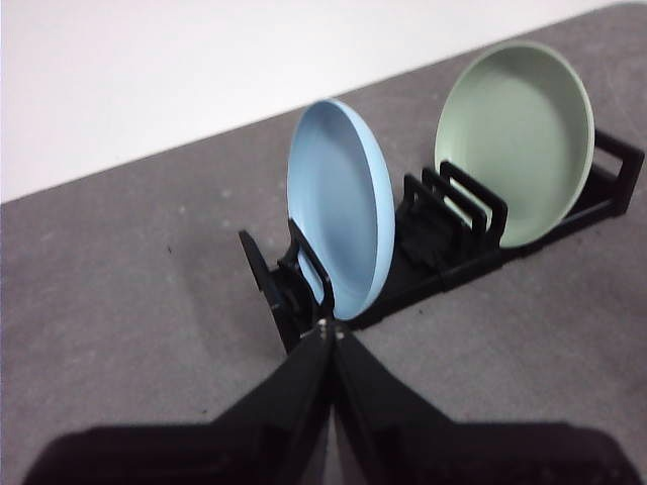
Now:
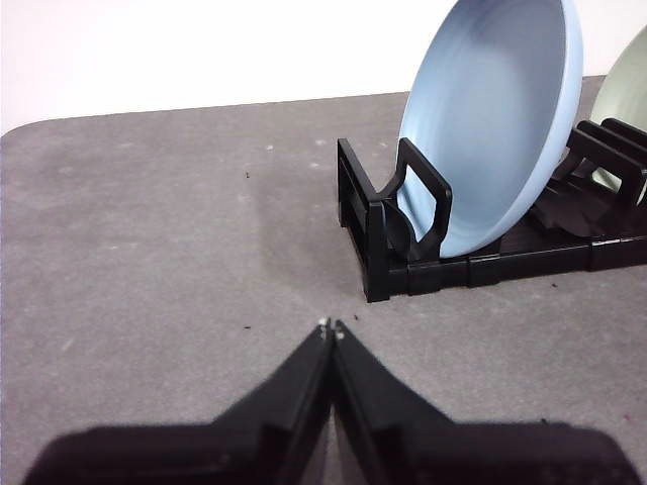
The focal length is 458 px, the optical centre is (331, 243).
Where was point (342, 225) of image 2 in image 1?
[260, 290]
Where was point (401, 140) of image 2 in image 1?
[290, 222]
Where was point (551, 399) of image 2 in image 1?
hidden
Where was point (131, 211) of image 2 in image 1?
[79, 317]
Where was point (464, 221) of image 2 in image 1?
[351, 281]
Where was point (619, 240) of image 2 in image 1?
[460, 267]
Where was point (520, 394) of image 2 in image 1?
hidden
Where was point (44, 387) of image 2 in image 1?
out of view
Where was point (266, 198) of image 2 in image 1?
[192, 273]
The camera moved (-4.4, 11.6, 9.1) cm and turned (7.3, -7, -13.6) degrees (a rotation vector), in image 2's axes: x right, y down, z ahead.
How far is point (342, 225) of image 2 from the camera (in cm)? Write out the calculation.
In image 1: (260, 290)
Lens distortion: small
Corrected for the turn = (260, 290) rotated by (-7.3, 7, 13.6) degrees = (299, 337)
Disparity in y = 337 − 225 = 112 px
Pixels from centre = 337 − 243 = 94 px
Depth = (focal length × move down − pixels from centre × move ahead) / disparity = (458 × 11.6 − 94 × 9.1) / 112 = (5312.8 − 855.4) / 112 = 4457.4 / 112 = 39.8 cm
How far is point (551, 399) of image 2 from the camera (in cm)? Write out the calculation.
In image 1: hidden, so can't triangulate
Depth by eye ≈ 24.8 cm
